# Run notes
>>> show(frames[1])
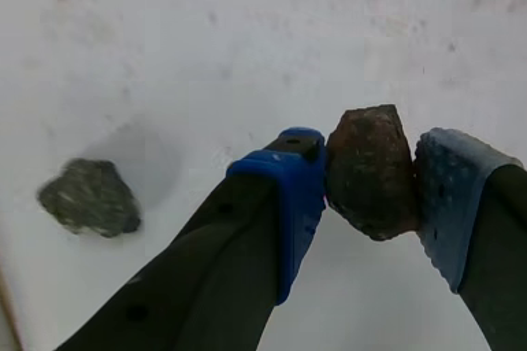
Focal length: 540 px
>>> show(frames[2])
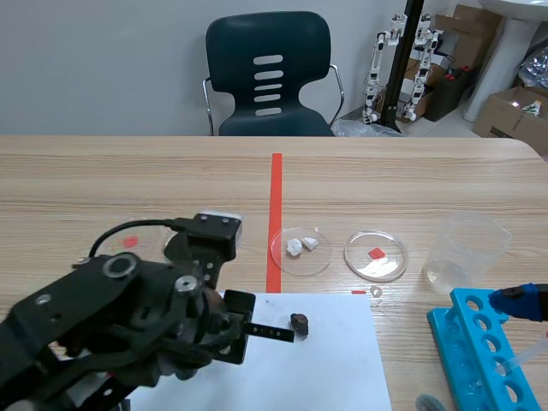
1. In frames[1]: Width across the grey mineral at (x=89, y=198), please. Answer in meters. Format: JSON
{"value_m": 0.024}
